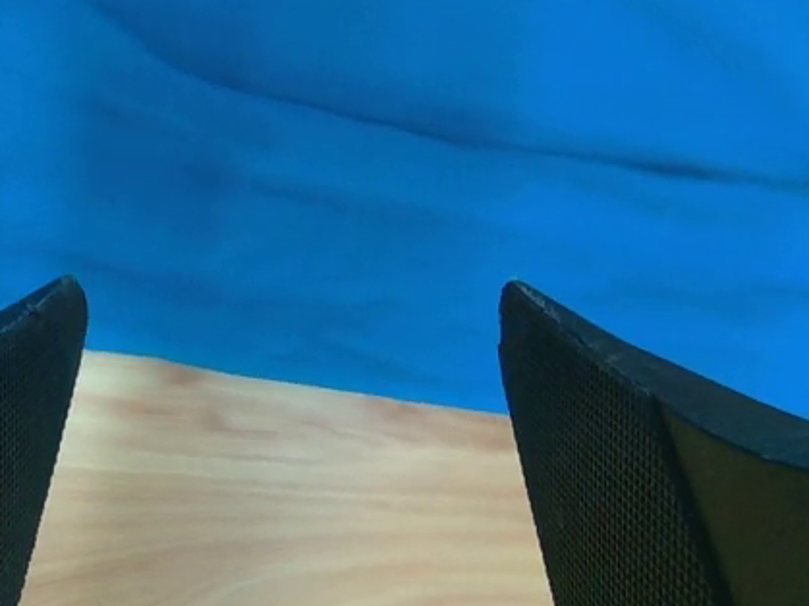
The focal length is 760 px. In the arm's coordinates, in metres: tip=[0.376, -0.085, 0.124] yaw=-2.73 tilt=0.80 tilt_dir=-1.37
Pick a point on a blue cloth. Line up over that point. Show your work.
Blue cloth: at (134, 12)
Where the gripper would land: (223, 235)
Gap right in the picture ≈ -0.030 m
Gap up in the picture ≈ 0.072 m
Picture right, in the arm's axes = (cos(yaw), sin(yaw)) = (cos(-2.73), sin(-2.73)) = (-0.916, -0.400)
Picture up, in the arm's axes = (-sin(yaw), cos(yaw)) = (0.400, -0.916)
Move = gap right × picture right + gap up × picture up = -0.030 × (-0.916, -0.400) + 0.072 × (0.400, -0.916) = (0.056, -0.054) m
New position = tip + move = (0.376, -0.085) + (0.056, -0.054) = (0.432, -0.139) m
Length of the move = √(0.056² + (-0.054)²) = 0.078 m
Lined up before the move (within 0.02 m)? 0.078 ≥ 0.02, so no
